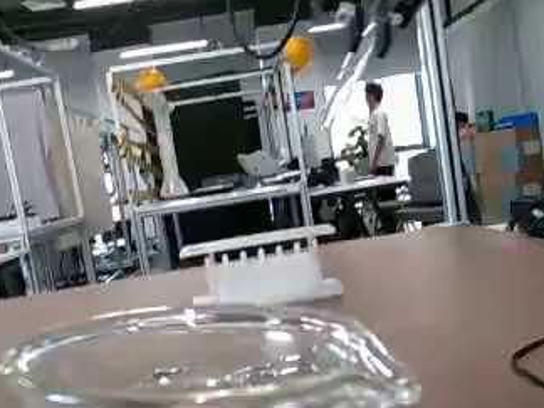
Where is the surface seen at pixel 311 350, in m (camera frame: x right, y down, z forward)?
(0.009, 0.032, 0.140)

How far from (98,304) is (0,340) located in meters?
0.216

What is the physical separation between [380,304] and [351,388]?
0.748m

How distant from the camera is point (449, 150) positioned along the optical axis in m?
1.442

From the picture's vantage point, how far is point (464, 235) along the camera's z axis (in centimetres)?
128.0

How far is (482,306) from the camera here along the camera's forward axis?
75.0 centimetres

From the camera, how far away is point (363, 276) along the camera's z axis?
1.031m

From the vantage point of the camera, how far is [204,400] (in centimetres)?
10.1

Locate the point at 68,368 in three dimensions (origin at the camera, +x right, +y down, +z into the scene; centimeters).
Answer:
(-4.0, 3.3, 12.6)

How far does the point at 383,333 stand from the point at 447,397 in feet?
0.663

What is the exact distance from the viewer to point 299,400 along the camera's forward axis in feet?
0.330

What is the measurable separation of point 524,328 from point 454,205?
833mm

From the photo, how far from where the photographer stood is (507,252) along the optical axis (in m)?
1.038

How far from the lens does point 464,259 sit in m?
1.043

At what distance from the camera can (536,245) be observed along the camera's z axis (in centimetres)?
106.6

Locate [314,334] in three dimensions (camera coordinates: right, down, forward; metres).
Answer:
(0.010, 0.030, 0.145)
